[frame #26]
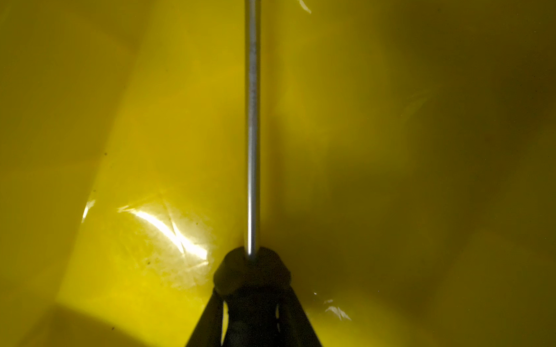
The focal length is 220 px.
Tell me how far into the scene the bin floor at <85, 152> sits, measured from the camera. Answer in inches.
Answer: Depth: 3.2 in.
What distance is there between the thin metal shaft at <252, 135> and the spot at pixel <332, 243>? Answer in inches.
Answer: Roughly 2.3 in.
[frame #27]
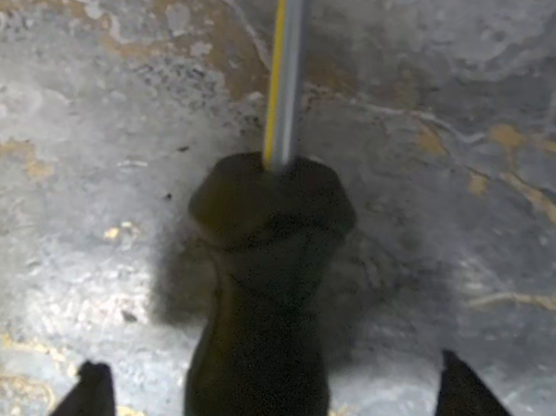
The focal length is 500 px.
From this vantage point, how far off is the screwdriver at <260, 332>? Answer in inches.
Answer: Estimated at 3.6 in.
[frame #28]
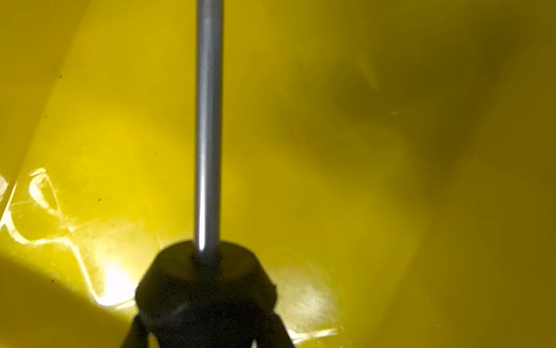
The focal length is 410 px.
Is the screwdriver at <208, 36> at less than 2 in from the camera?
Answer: Nope.
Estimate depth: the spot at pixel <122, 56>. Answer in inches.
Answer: About 6.1 in.
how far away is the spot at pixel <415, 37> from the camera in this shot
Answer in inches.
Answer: Approximately 6.5 in.
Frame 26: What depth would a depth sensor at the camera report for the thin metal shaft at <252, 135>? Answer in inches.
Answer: About 3.2 in.
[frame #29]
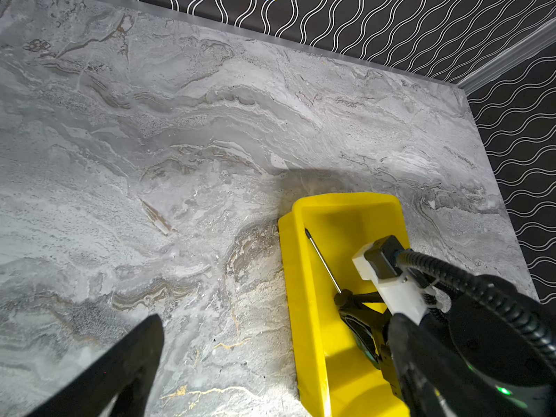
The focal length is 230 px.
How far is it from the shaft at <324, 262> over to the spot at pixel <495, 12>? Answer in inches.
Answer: That's roughly 25.2 in.
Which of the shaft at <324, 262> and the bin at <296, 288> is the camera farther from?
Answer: The shaft is further away.
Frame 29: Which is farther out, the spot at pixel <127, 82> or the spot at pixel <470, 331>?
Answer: The farther one is the spot at pixel <127, 82>.
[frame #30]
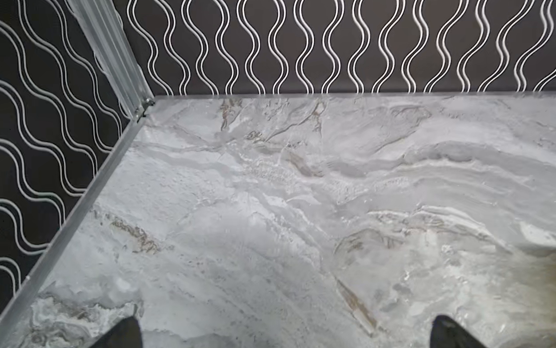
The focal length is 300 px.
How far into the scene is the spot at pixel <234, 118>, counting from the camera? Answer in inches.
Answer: I'd say 17.0 in.
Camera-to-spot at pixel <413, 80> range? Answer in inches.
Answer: 18.2 in.
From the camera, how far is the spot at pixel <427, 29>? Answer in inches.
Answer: 16.2 in, roughly.
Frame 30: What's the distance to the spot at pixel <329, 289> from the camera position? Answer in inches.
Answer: That's 10.2 in.
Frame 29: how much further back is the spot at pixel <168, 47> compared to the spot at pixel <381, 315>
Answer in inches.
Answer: Something like 2.4 in.
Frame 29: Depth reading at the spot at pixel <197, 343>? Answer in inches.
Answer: Approximately 10.7 in.
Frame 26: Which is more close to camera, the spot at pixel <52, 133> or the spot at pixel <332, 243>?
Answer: The spot at pixel <52, 133> sits closer.
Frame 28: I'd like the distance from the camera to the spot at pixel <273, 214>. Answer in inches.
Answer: Roughly 6.9 in from the viewpoint.
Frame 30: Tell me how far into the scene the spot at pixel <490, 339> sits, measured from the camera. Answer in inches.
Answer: Somewhere near 8.7 in.
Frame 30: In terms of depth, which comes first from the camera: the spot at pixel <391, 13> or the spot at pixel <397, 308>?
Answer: The spot at pixel <397, 308>, I think.
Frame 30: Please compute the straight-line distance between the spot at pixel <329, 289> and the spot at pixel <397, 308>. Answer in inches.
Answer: Approximately 2.2 in.
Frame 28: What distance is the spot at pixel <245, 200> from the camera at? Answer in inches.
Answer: I'd estimate 6.8 in.
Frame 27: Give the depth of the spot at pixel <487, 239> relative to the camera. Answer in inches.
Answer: Roughly 4.2 in from the viewpoint.
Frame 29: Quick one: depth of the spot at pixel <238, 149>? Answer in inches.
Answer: About 13.5 in.
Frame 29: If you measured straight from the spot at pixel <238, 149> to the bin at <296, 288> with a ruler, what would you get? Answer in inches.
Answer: It comes to 7.9 in.
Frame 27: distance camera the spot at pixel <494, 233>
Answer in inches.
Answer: Roughly 4.2 in from the viewpoint.
